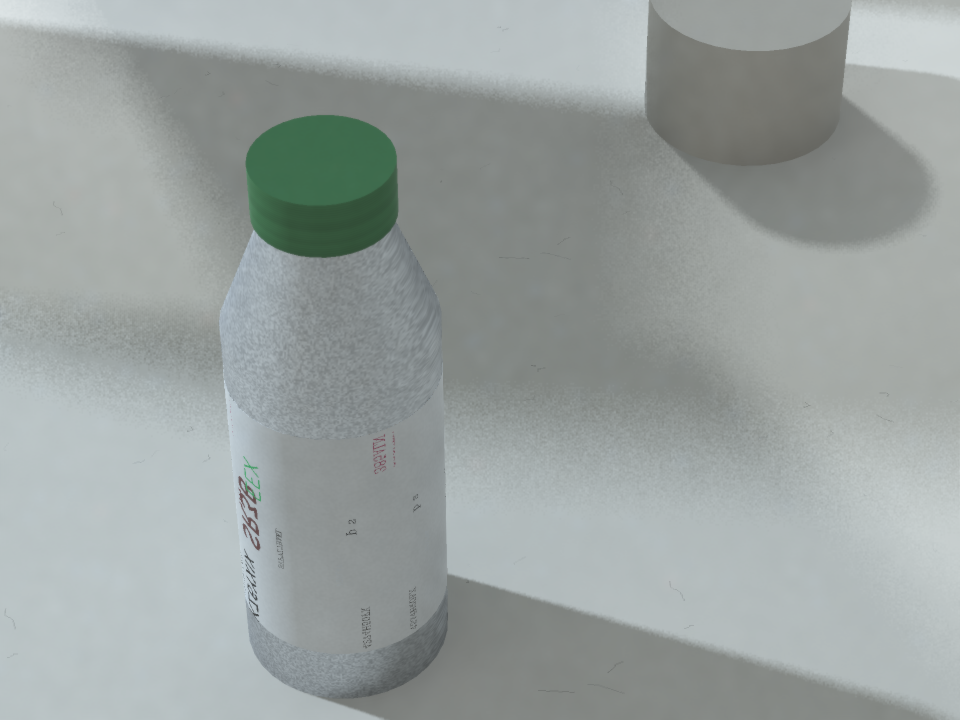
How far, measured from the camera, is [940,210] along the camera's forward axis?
2.349ft

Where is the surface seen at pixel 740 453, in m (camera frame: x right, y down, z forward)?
(0.065, 0.023, 0.643)

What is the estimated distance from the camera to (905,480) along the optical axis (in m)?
0.635

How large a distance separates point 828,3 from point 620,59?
0.075 m

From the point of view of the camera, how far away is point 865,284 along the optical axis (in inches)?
27.24

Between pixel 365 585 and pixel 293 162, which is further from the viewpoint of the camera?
pixel 365 585

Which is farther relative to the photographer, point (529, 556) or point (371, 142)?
point (529, 556)

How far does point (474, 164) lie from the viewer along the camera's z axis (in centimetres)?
73.3

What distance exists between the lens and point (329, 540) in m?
0.549

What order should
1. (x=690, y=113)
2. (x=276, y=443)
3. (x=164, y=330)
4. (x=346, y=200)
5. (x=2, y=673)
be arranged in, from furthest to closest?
1. (x=690, y=113)
2. (x=164, y=330)
3. (x=2, y=673)
4. (x=276, y=443)
5. (x=346, y=200)

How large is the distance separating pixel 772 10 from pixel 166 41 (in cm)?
18.6

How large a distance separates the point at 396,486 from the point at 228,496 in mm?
98

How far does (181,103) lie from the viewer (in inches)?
29.78

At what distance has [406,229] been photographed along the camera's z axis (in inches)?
27.99

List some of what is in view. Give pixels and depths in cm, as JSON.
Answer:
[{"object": "cylinder", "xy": [745, 76], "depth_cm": 71.2}]

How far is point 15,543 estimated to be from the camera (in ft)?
2.036

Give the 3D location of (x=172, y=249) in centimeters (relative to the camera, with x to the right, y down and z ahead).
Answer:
(-8.4, -3.0, 70.5)

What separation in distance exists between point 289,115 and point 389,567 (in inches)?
8.97
